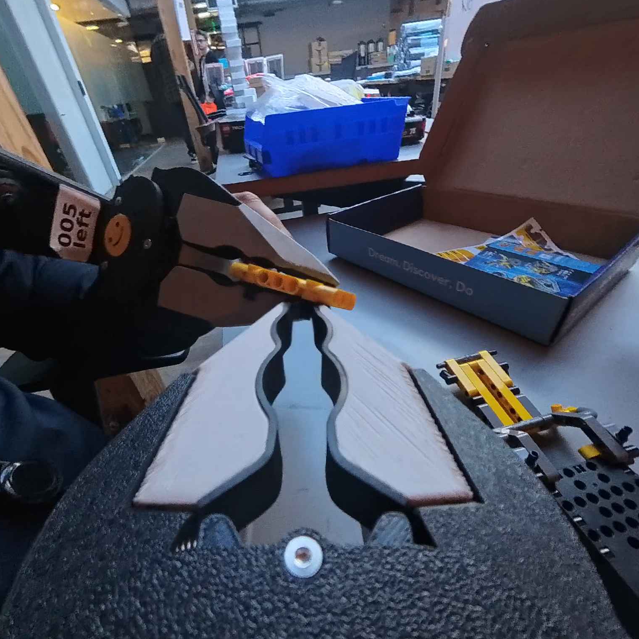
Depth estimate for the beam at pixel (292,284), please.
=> 14.2 cm.
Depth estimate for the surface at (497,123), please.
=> 54.8 cm.
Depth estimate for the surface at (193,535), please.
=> 5.6 cm.
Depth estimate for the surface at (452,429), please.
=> 7.9 cm.
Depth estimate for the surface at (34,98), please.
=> 335.9 cm.
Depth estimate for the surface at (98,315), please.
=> 33.5 cm.
